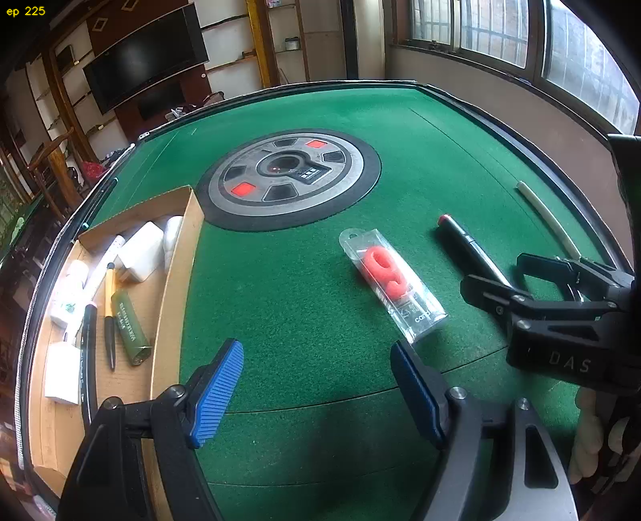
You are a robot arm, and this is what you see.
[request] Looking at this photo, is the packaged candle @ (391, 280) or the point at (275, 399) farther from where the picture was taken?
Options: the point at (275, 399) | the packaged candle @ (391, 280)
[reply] the packaged candle @ (391, 280)
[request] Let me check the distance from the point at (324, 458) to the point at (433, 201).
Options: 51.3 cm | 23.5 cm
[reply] 23.5 cm
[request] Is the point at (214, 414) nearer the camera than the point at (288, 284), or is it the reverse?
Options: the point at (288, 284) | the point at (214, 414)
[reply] the point at (214, 414)
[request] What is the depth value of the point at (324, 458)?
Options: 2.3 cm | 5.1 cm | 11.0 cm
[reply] 11.0 cm
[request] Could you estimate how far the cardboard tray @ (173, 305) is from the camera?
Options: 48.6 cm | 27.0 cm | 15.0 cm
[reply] 15.0 cm
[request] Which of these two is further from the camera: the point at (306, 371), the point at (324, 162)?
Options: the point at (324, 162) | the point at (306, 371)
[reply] the point at (324, 162)
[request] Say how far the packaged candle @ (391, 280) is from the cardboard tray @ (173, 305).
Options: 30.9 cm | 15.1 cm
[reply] 15.1 cm
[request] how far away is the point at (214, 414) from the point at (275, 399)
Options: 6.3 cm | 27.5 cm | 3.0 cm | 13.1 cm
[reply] 6.3 cm
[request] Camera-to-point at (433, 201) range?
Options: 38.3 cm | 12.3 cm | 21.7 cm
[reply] 21.7 cm
